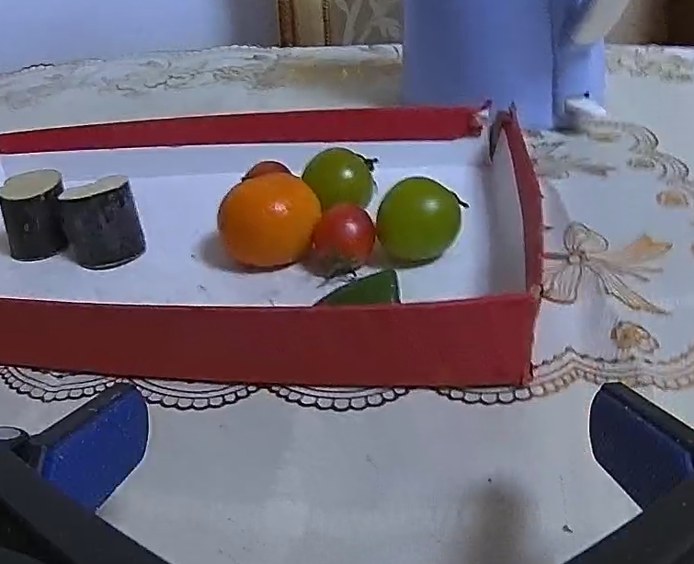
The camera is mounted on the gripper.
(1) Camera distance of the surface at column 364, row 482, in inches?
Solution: 7.3 inches.
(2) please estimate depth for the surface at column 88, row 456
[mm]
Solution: 105 millimetres.
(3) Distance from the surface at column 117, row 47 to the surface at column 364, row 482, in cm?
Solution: 97.7 centimetres.
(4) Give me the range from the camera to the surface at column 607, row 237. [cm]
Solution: 29.5 centimetres.
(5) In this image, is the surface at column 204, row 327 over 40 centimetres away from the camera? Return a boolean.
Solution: False
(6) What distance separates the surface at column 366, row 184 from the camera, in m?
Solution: 0.311 metres.
